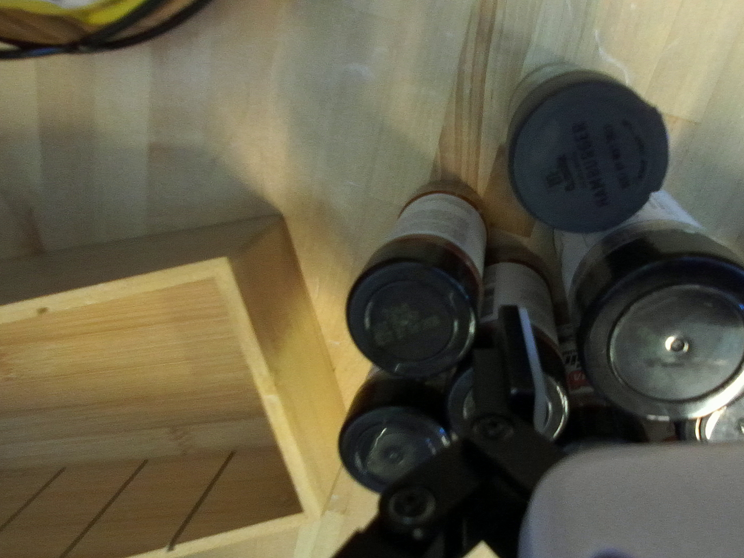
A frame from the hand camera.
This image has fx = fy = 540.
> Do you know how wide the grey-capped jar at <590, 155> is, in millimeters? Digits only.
41
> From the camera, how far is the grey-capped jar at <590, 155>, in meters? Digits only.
0.15
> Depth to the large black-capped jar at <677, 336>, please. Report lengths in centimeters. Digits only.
15
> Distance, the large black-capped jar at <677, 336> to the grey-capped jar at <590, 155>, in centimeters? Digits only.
5
